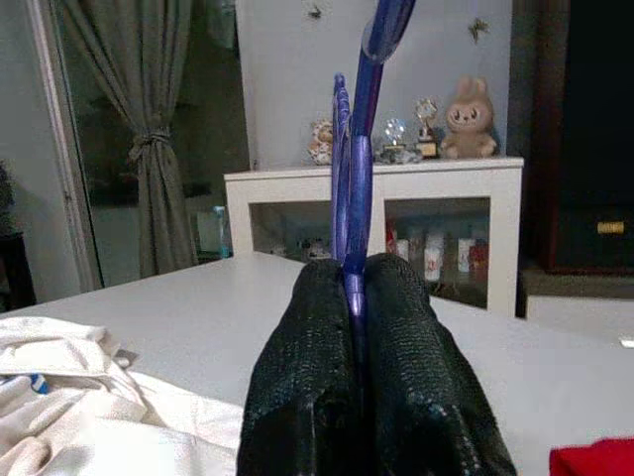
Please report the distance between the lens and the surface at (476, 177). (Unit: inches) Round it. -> approximately 37 in
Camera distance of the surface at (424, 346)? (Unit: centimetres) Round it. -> approximately 6 cm
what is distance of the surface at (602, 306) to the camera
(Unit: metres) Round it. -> approximately 0.93 m
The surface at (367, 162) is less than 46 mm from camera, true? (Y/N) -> N
